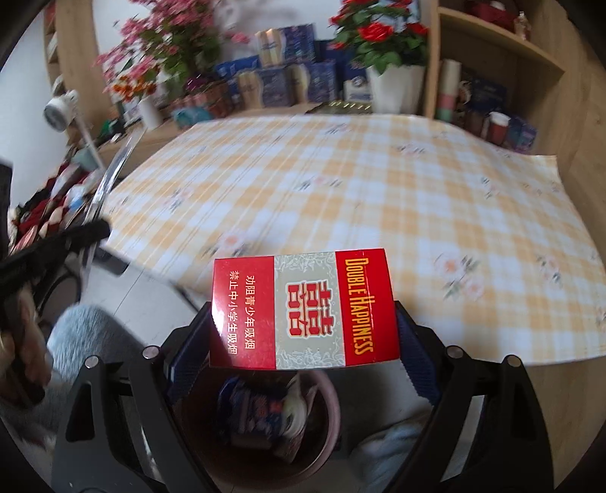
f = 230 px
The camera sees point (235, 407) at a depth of 33.0 cm.
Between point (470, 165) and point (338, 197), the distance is 31.6 cm.
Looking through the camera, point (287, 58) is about 65.2 cm away.
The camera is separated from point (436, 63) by 37.1 cm.
